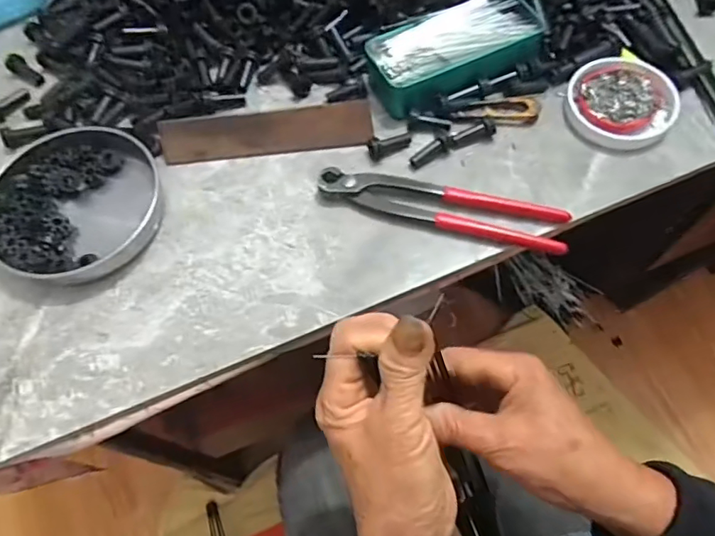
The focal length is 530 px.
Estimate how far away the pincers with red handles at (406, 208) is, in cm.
42.3
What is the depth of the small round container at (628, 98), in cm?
45.4
